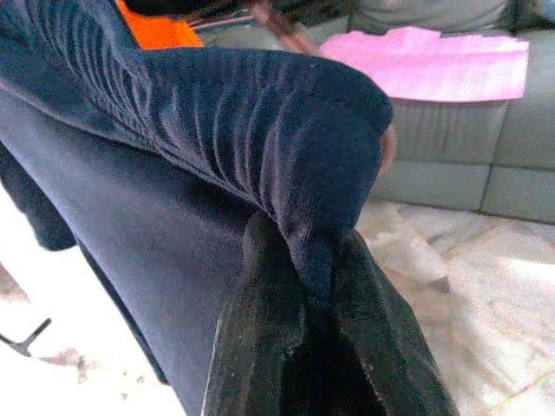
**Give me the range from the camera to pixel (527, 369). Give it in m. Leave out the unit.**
0.732

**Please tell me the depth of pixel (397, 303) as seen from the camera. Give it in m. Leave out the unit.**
0.063

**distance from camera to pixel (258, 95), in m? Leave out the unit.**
0.077

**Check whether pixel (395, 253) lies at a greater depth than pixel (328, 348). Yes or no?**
yes

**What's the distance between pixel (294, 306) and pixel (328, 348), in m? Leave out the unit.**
0.010

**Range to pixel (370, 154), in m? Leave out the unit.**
0.065

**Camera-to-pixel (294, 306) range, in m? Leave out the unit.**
0.061

